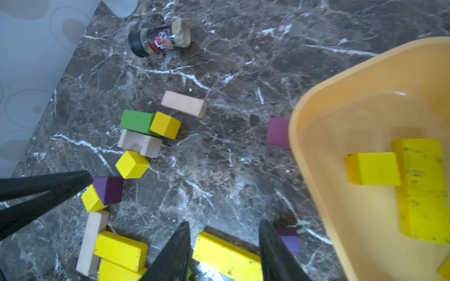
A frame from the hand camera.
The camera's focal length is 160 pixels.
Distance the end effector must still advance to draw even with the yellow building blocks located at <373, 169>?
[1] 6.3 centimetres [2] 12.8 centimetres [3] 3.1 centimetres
[1]

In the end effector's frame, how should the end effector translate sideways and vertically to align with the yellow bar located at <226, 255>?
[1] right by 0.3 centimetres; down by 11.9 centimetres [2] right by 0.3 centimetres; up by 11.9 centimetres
[1]

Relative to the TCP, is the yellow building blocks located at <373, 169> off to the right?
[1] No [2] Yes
[2]

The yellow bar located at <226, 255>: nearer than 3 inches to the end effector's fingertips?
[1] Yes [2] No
[2]

